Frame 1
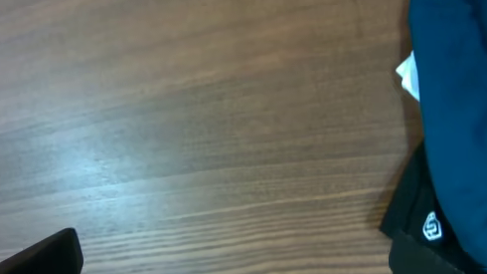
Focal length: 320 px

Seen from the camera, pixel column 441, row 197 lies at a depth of 22.6cm.
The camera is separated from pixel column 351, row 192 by 25.9cm.
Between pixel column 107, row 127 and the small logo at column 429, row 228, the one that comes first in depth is the small logo at column 429, row 228.
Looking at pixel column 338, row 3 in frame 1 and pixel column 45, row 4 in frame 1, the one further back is pixel column 45, row 4 in frame 1.
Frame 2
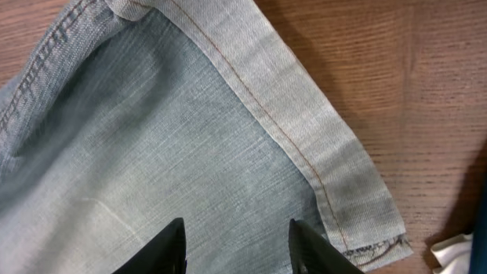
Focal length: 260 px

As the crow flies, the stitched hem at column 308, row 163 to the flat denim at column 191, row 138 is 7.0cm.
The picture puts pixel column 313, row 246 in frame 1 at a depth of 25.7cm.
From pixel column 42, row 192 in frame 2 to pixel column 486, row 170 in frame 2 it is 28.6cm.
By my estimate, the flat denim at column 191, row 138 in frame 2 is 15.5cm from the camera.
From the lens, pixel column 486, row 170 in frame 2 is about 13.2cm away.
